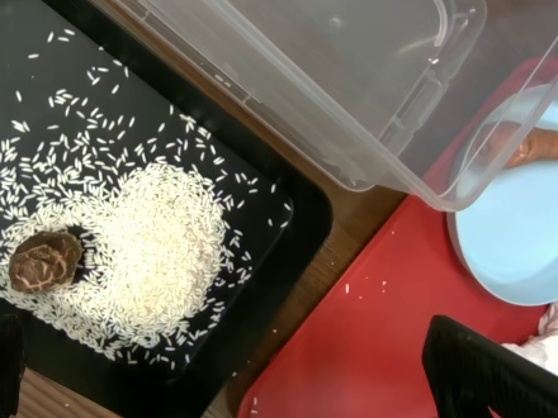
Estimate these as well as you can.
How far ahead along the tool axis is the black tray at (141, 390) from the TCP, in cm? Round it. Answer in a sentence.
The black tray at (141, 390) lies ahead of the gripper tips, along the gripper axis, by 12 cm.
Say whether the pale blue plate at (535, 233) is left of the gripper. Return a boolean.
False
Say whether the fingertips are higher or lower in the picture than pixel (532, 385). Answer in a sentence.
The fingertips are higher in the picture.
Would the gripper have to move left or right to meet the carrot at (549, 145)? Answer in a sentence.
Measured against the claw, the carrot at (549, 145) lies right.
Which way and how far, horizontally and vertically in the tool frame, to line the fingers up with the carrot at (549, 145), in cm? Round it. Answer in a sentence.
The sideways and vertical offset from the gripper's axis to the carrot at (549, 145) is 25 cm to the right and 4 cm down.
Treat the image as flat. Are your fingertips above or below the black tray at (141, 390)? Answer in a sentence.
In the image, the fingertips are above the black tray at (141, 390).
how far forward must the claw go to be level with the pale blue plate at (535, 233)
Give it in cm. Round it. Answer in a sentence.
Depth-wise, along the approach, the pale blue plate at (535, 233) lies in front of the fingers by 24 cm.
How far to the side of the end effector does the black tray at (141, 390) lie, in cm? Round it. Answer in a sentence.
Centering the tool tip on the black tray at (141, 390) calls for a sideways translation of 6 cm to the left.
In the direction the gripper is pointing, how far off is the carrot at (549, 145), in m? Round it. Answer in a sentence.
In the pointing direction, the distance still to close between the jaws and the carrot at (549, 145) is 0.23 m.
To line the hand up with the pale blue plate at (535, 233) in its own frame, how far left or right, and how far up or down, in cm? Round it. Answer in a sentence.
To center the pale blue plate at (535, 233) on the tool axis, the gripper moves 28 cm to the right and 12 cm down.
